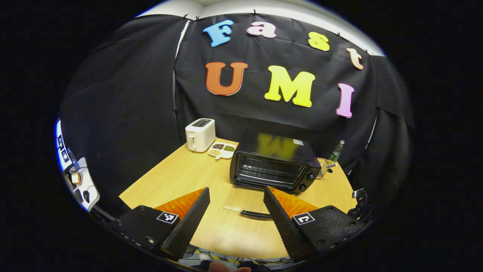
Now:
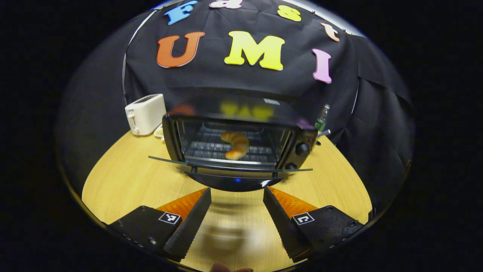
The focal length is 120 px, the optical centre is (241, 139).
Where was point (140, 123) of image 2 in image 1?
[198, 143]
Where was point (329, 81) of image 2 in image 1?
[349, 115]
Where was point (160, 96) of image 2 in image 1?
[213, 121]
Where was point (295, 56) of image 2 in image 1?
[323, 92]
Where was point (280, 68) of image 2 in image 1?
[310, 105]
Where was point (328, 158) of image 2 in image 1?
[335, 182]
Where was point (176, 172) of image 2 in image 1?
[227, 182]
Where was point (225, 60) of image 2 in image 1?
[265, 96]
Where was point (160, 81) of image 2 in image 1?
[210, 105]
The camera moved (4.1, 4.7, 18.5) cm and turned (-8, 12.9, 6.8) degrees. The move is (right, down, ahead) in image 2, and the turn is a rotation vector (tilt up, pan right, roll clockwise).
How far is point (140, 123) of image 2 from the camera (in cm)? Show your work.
Same point in image 1: (198, 143)
Lens distortion: too large to triangulate
Depth by eye: about 35.4 cm
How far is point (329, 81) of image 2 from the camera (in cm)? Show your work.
Same point in image 1: (349, 115)
Lens distortion: too large to triangulate
Depth by eye: about 53.0 cm
